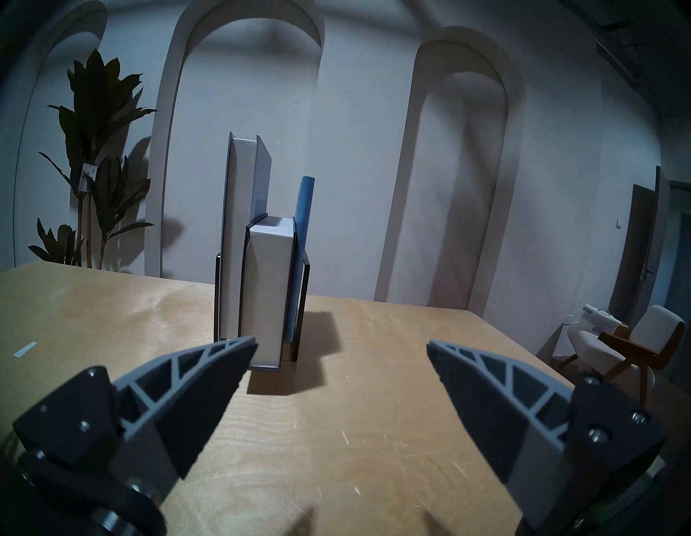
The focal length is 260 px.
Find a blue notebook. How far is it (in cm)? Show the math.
Location: (303, 207)
Endpoints: (285, 342), (307, 176)
Size in the image = sqrt((307 - 285)**2 + (342 - 176)**2) = 167 px
Actual size ~ 19.0 cm
Distance = focal length * actual size / size in the image = 260 * 19.0 / 167 = 29.6 cm
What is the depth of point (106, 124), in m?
0.966
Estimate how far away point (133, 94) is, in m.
1.087
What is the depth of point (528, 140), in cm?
147.8
